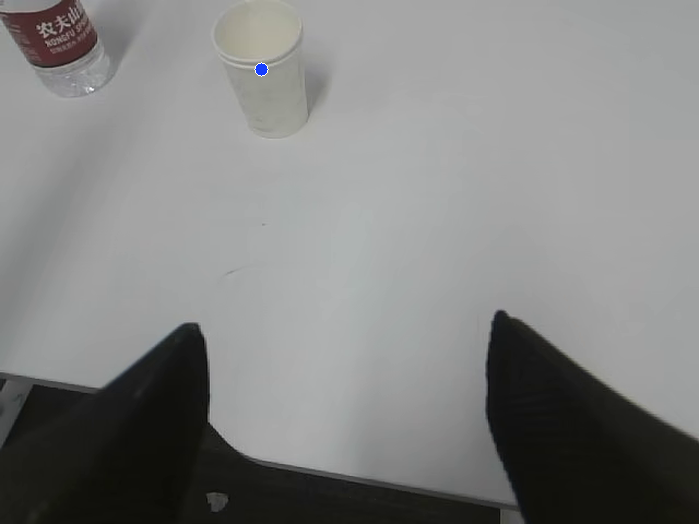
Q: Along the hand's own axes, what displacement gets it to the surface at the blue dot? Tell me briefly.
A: I'd say 6 centimetres to the left, 3 centimetres up and 31 centimetres forward.
